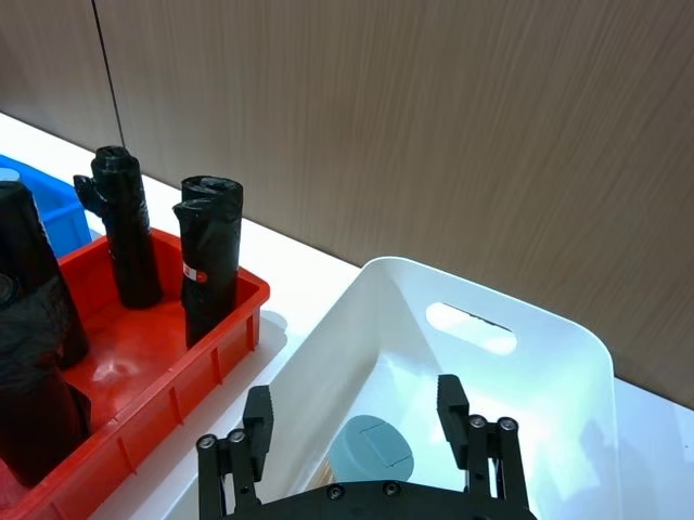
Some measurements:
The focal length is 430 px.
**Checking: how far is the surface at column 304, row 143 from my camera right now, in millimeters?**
488 millimeters

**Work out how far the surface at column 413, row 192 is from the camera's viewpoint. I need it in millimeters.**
452 millimeters

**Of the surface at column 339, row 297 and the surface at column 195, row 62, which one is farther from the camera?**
the surface at column 195, row 62

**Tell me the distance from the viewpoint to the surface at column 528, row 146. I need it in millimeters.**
373 millimeters

